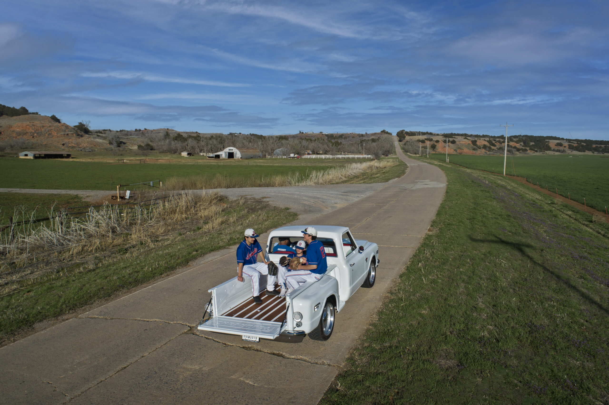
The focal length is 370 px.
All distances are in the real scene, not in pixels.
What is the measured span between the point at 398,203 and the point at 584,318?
46.0ft

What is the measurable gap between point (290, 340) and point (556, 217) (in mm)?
20787

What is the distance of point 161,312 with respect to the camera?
6879mm

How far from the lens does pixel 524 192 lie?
31.2 m

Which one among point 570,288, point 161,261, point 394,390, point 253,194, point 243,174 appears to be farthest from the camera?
point 243,174

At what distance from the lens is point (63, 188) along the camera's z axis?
41125 millimetres

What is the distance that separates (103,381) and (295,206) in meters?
16.6

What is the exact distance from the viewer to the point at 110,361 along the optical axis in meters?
5.19

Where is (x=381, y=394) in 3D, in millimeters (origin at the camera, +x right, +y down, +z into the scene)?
(907, 2256, 4367)

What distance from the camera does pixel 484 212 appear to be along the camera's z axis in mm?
17781

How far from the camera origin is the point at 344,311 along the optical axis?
6.87m

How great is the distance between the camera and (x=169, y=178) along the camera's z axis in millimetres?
49906

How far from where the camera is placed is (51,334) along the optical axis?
611 cm

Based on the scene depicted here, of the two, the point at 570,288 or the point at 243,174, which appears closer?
the point at 570,288

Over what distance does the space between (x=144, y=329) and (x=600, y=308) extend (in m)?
8.45

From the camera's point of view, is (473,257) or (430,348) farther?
(473,257)

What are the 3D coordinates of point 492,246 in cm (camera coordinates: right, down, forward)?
(582, 137, 1155)

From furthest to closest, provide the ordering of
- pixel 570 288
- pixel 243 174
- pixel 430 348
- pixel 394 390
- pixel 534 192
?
pixel 243 174 → pixel 534 192 → pixel 570 288 → pixel 430 348 → pixel 394 390

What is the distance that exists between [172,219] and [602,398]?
18645mm

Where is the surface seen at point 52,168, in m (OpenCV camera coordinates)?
(-47.85, -6.55, 70.81)

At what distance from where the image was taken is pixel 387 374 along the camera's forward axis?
476cm

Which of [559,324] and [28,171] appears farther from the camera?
[28,171]

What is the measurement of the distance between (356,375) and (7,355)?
16.5 feet
